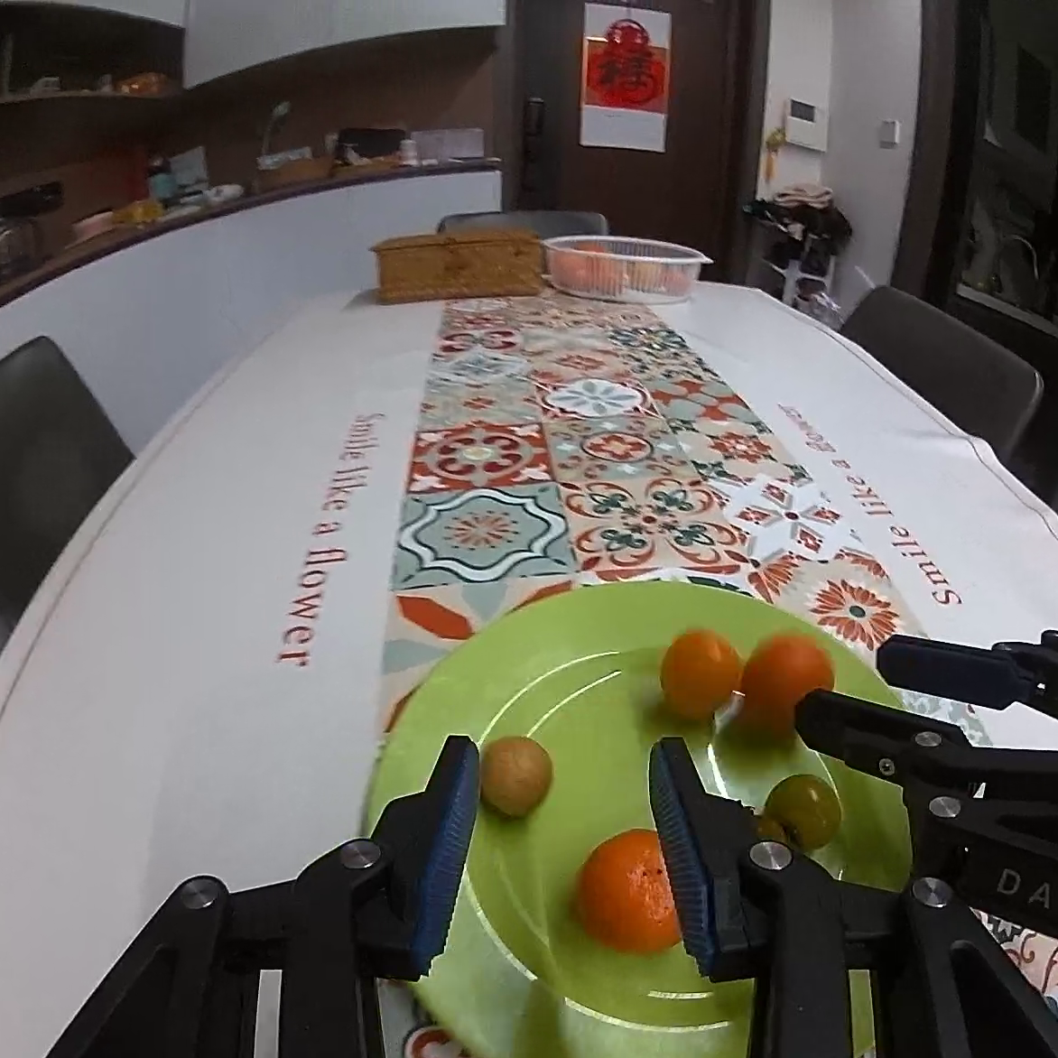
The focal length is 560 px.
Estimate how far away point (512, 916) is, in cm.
16.2
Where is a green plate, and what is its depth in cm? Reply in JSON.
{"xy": [535, 1018], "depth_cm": 13.2}
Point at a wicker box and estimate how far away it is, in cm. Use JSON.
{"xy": [459, 262], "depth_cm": 70.3}
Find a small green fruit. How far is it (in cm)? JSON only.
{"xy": [803, 806], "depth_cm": 17.2}
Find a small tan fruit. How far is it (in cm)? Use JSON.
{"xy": [515, 776], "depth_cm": 18.0}
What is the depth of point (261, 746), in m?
0.21
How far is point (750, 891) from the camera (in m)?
0.07
